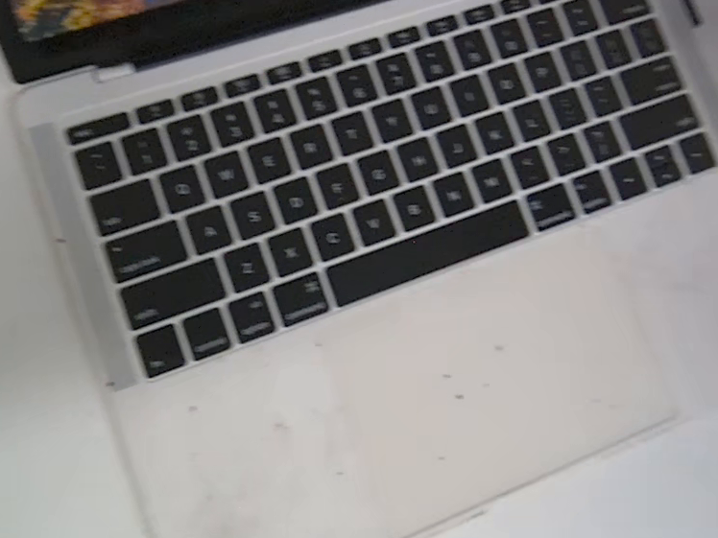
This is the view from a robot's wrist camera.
How far into the scene is pixel (134,1), counting from the camera? Answer in mm. Just the number. Answer: 256
Distance from pixel (39,113) to pixel (635,293)? Answer in mm. Just the number. Answer: 263
What's the depth of pixel (550,536) in this frame? Answer in mm. Just the number. Answer: 268
